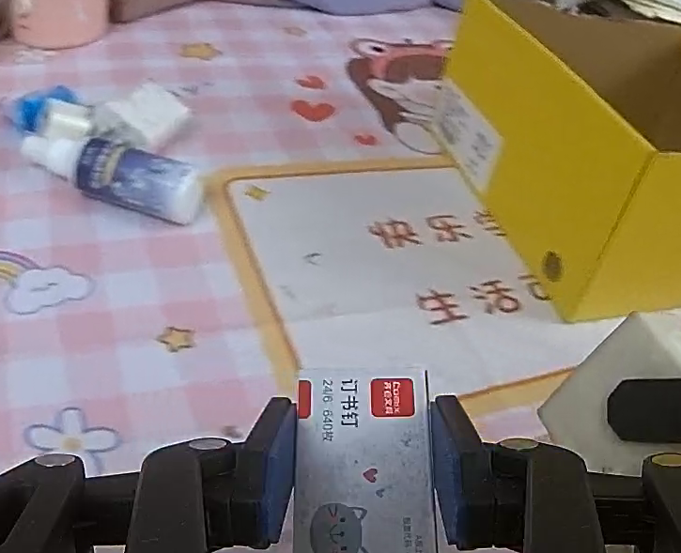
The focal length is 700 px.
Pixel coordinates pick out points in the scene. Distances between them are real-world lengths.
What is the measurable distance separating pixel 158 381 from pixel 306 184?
0.188 metres

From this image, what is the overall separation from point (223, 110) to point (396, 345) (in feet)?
0.807

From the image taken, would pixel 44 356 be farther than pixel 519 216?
No

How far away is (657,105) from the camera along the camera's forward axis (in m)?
0.585

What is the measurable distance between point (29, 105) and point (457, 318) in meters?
0.303

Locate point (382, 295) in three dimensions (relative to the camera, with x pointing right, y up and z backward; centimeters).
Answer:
(2.3, -1.0, -38.3)

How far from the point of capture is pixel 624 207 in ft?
1.107

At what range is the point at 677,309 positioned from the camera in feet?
1.381

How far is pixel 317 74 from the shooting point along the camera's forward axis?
0.576 m

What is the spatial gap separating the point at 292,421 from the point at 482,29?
1.268ft

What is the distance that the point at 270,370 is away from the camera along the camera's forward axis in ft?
1.081

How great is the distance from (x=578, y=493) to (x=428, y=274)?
1.052 ft

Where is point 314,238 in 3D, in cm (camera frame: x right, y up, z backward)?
(-1.5, 2.2, -40.9)

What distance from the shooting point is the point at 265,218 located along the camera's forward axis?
41.5 cm

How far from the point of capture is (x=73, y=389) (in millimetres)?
297

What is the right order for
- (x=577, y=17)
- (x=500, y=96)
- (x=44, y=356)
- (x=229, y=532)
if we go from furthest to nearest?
1. (x=577, y=17)
2. (x=500, y=96)
3. (x=44, y=356)
4. (x=229, y=532)

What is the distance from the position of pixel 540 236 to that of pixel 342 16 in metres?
0.400

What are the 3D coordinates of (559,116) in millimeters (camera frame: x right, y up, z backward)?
(125, 91, -382)

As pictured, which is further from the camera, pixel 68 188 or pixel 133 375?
pixel 68 188

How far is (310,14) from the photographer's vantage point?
684mm

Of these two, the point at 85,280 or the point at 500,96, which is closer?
the point at 85,280

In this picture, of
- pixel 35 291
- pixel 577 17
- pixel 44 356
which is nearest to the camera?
pixel 44 356

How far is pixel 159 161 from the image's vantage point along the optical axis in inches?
14.97
